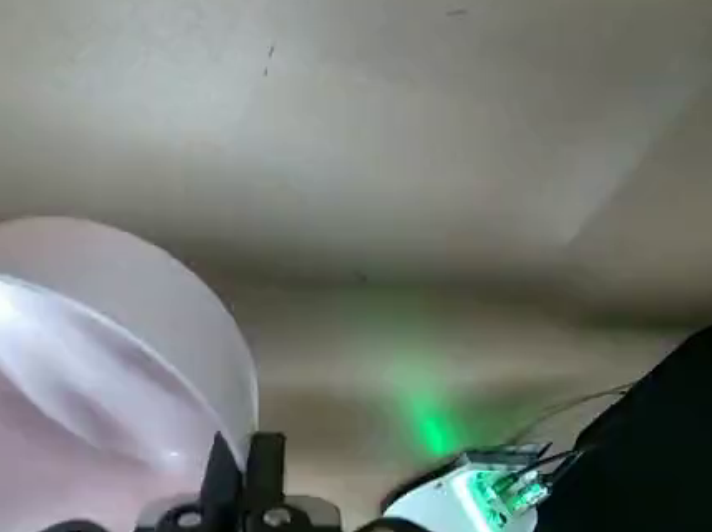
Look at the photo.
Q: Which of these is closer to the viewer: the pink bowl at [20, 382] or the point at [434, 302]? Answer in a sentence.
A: In this photo, of the pink bowl at [20, 382] and the point at [434, 302], the one closer to the camera is the pink bowl at [20, 382].
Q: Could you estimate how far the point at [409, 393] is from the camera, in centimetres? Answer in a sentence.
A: Seen from the camera, the point at [409, 393] lies at a depth of 64.0 centimetres.
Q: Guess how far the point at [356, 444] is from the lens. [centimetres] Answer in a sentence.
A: The point at [356, 444] lies at roughly 67.9 centimetres from the camera.
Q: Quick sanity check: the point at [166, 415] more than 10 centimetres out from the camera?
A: Yep
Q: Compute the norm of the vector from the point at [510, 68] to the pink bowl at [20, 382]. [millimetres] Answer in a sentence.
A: distance from the point at [510, 68] to the pink bowl at [20, 382] is roughly 318 millimetres
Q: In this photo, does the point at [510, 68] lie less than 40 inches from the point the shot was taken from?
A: Yep
